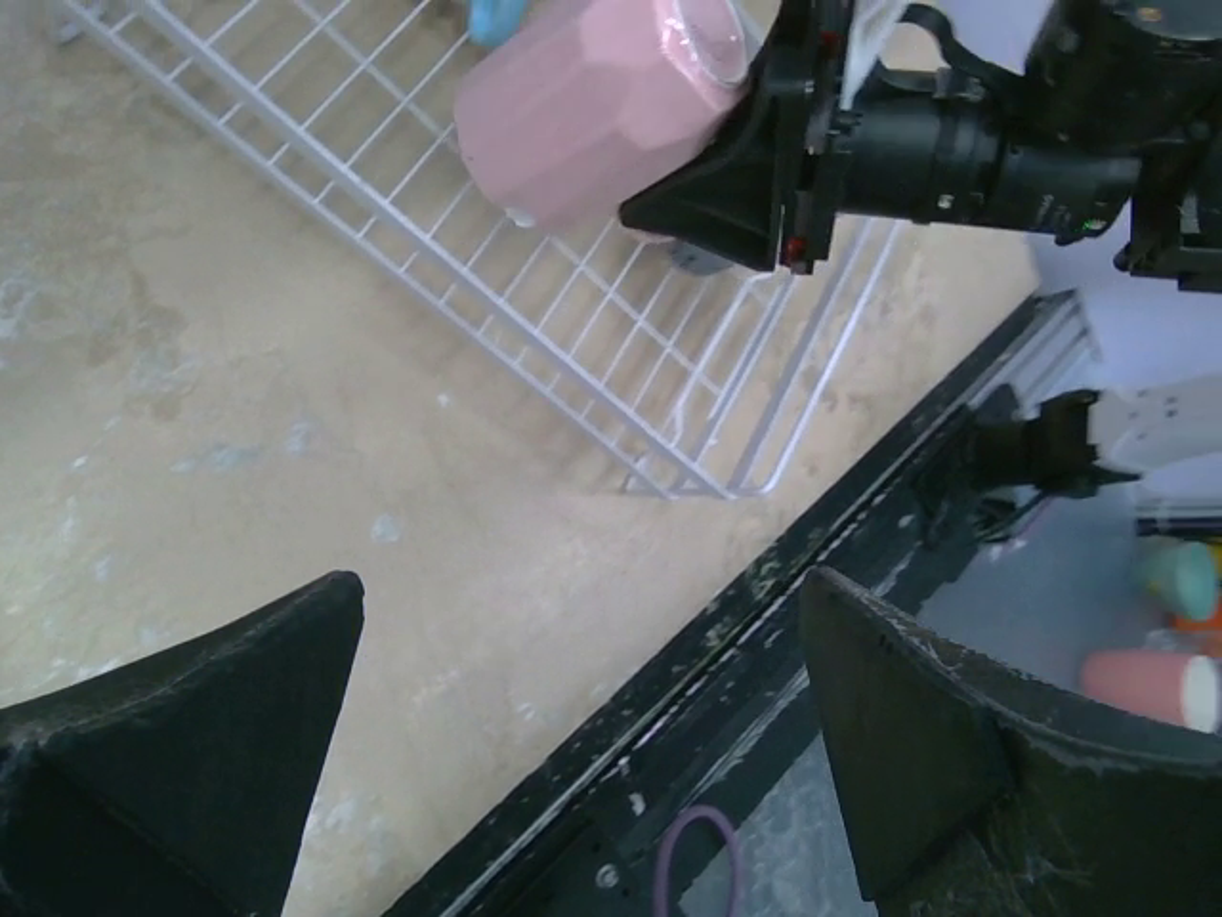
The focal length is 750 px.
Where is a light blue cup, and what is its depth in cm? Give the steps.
Pixel: (1177, 572)
Edge pixels: (1177, 613), (1180, 543)
Size in the image = sqrt((1180 - 1177)^2 + (613 - 543)^2) = 70 px
True size ≈ 8.4 cm
Distance from the camera = focal length * true size / size in the image = 750 * 8.4 / 70 = 90.0 cm
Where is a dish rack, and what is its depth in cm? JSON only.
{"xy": [694, 373], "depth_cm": 54.9}
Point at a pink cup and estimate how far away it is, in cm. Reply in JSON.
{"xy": [608, 94], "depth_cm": 28.0}
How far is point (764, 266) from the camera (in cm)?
34.8
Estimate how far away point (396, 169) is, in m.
0.44
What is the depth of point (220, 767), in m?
0.09
